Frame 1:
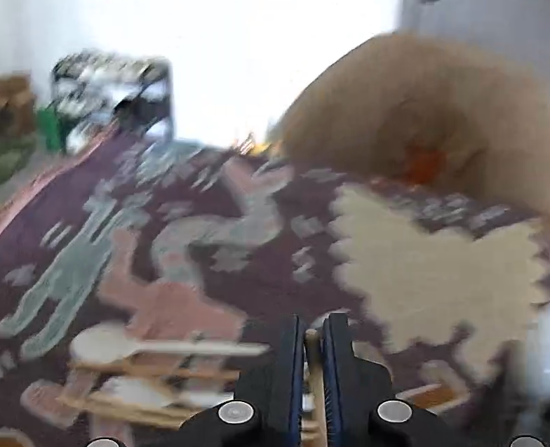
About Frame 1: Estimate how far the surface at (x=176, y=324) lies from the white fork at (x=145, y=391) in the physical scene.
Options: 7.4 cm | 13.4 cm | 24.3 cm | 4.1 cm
7.4 cm
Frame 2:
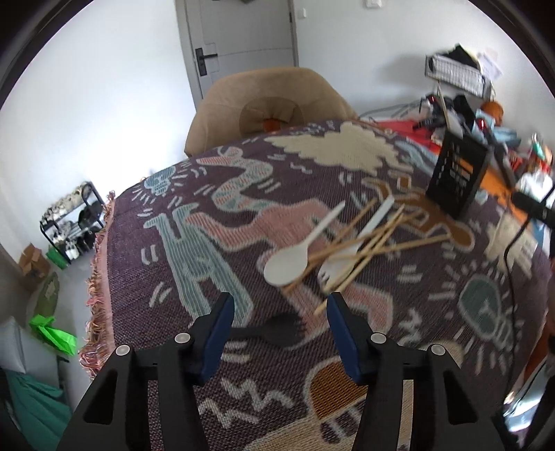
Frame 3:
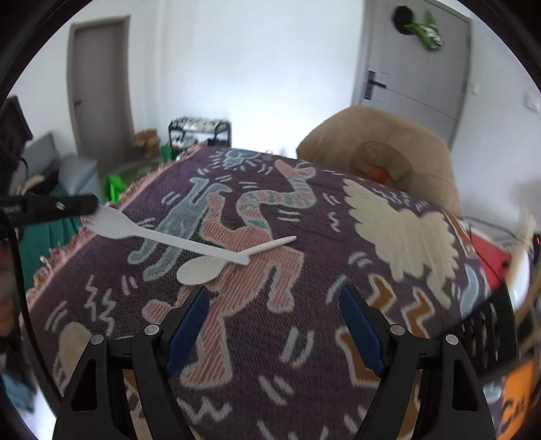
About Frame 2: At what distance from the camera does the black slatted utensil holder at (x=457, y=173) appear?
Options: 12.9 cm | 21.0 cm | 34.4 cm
21.0 cm
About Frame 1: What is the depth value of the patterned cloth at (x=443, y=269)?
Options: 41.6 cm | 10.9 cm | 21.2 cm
41.6 cm
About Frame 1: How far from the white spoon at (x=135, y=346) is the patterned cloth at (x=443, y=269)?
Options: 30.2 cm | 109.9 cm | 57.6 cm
30.2 cm
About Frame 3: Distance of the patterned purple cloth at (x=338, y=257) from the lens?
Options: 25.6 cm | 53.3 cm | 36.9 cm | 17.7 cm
25.6 cm
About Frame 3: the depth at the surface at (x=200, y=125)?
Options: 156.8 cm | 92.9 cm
156.8 cm
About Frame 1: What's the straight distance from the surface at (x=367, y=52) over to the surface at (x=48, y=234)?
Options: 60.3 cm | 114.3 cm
60.3 cm
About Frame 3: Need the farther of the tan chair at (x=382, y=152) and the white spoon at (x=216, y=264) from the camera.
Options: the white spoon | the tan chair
the tan chair
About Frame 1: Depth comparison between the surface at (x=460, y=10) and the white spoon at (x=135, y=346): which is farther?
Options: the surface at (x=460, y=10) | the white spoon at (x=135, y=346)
the surface at (x=460, y=10)
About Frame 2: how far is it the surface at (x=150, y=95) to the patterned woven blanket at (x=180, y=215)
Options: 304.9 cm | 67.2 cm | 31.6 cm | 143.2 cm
143.2 cm
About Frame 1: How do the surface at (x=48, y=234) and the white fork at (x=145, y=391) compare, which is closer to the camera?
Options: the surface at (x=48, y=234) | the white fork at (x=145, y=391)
the white fork at (x=145, y=391)
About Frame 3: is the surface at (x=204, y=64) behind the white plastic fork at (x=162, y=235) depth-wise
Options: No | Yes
Yes
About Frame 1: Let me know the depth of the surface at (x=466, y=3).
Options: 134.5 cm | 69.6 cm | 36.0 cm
134.5 cm
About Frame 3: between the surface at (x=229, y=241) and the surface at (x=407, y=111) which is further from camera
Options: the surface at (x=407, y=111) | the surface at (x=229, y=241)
the surface at (x=407, y=111)
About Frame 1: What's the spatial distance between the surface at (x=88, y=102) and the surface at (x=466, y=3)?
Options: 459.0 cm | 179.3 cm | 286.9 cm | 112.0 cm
179.3 cm
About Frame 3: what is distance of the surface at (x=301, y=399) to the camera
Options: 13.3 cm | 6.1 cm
13.3 cm
